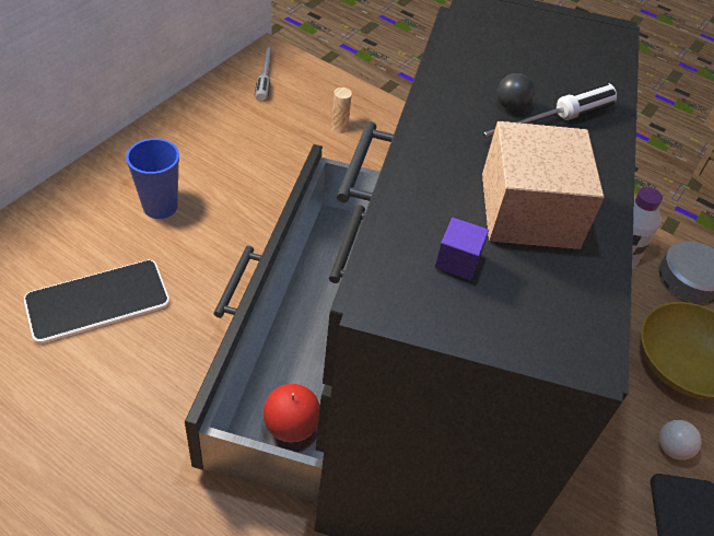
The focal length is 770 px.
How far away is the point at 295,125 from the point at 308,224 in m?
0.249

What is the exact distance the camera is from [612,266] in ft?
1.839

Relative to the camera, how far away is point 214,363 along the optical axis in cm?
76.1

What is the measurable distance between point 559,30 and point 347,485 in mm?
477

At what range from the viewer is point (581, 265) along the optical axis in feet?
1.833

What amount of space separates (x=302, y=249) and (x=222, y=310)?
0.543 feet

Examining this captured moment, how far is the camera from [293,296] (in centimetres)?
94.0

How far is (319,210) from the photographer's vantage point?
3.400ft

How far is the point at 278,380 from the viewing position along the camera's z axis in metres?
0.865

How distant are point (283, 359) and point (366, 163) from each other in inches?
14.53

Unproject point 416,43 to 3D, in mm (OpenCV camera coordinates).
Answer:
(200, -760, 2599)

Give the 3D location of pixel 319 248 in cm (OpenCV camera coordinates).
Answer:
(-4.8, -2.5, 99.3)

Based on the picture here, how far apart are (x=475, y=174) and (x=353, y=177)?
0.120 meters

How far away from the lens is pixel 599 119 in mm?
669

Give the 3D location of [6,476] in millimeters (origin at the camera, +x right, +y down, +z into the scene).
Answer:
(-355, 211, 785)

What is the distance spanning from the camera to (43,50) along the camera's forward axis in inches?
36.82

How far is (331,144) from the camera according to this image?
1.148 m
